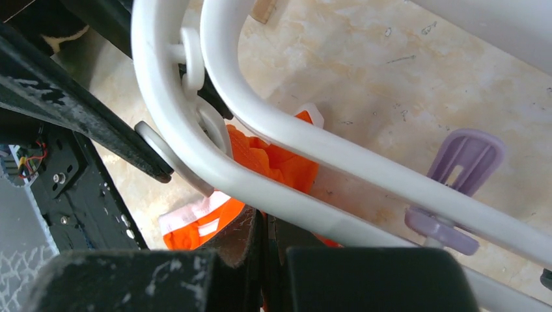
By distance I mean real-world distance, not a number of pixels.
* **direct distance the spot at 392,215–the spot at 531,168:** 8.4 cm
* **the spot at 454,53 distance from lens:** 18.1 cm
* **the spot at 538,88 camera range:** 16.4 cm
* **range to the spot at 521,272:** 16.7 cm
* **the spot at 531,168 distance from viewpoint:** 16.5 cm
